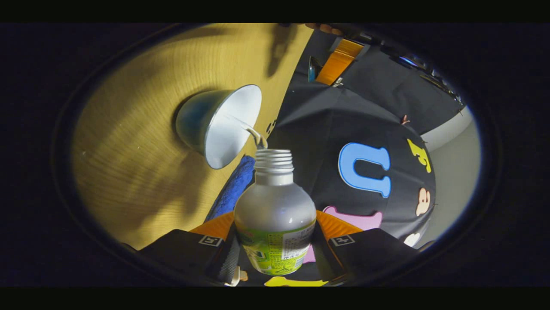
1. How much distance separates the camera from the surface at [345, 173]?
Approximately 52.4 cm.
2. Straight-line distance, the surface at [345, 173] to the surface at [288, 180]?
Around 51.9 cm.
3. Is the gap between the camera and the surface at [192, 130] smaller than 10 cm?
Yes
